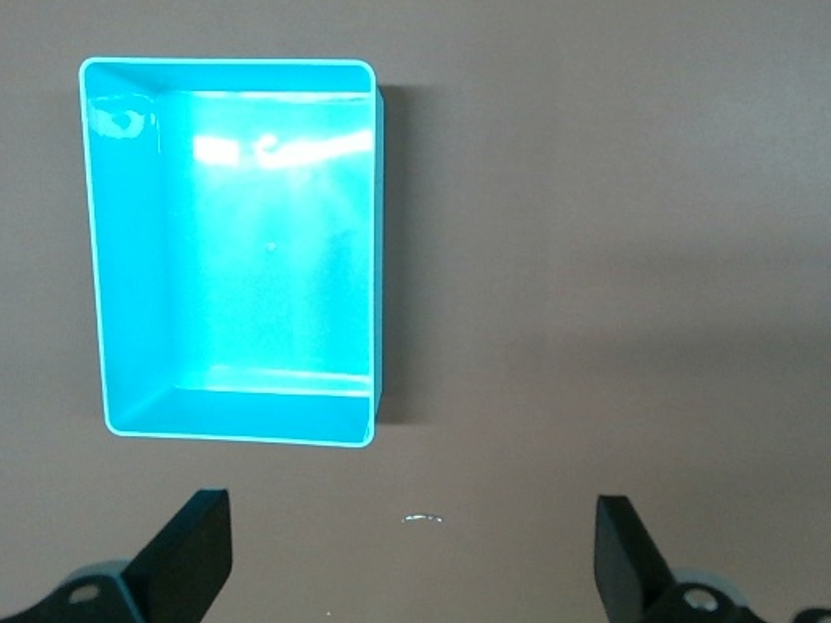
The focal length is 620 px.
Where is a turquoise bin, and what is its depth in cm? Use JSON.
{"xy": [234, 170], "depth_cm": 59.8}
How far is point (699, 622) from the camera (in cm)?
9.9
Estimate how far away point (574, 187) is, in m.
0.587
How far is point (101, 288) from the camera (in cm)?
52.2
